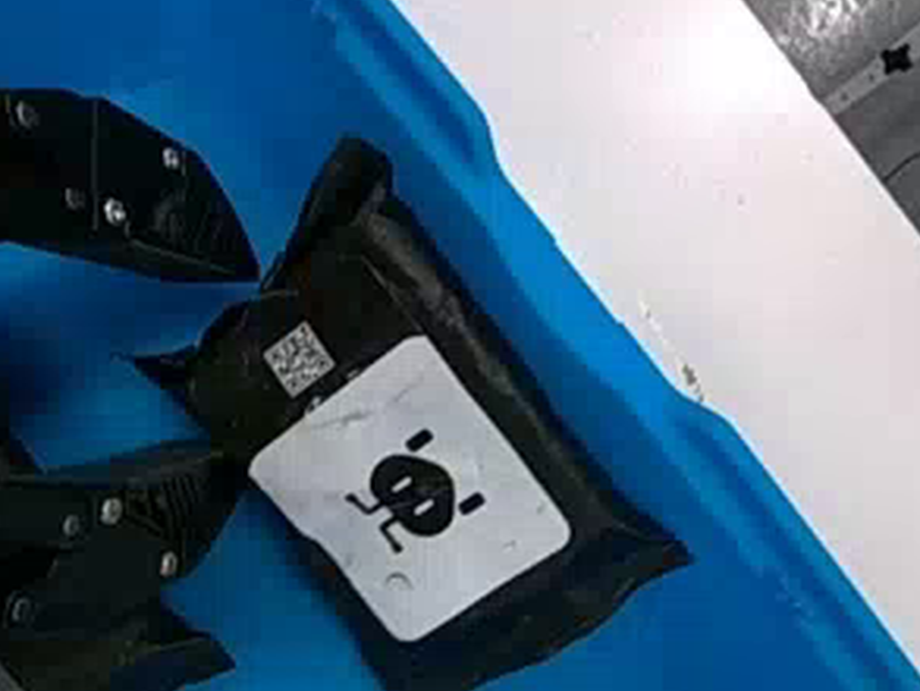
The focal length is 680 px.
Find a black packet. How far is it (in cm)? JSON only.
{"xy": [350, 381], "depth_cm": 16.6}
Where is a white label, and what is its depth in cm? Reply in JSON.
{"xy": [397, 478], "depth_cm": 16.8}
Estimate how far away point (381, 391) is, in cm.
16.5
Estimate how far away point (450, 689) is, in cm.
18.5
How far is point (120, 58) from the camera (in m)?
0.201
